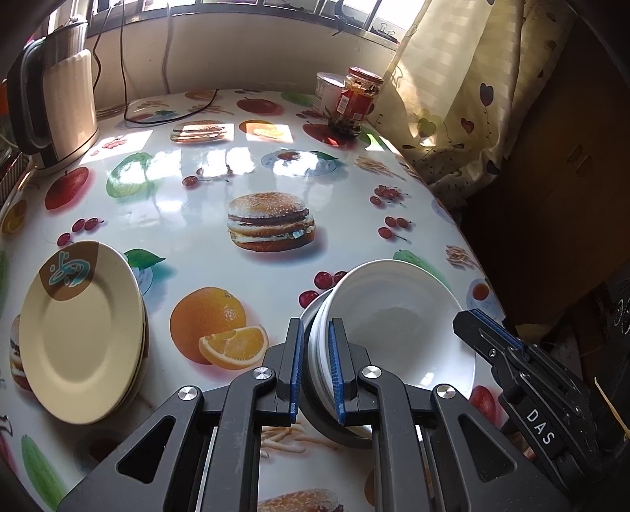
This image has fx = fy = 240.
Check if point (239,78) is closer to camera than point (149,136). (Y/N) Answer: N.
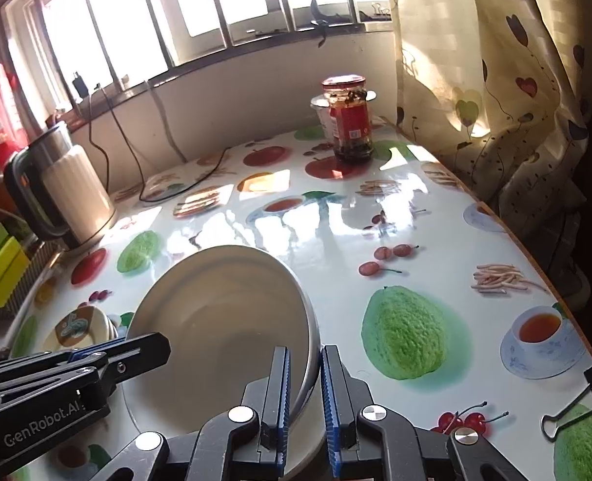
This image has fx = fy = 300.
Check if point (436,353) is closer to camera than point (82,222). (Y/N) Answer: Y.
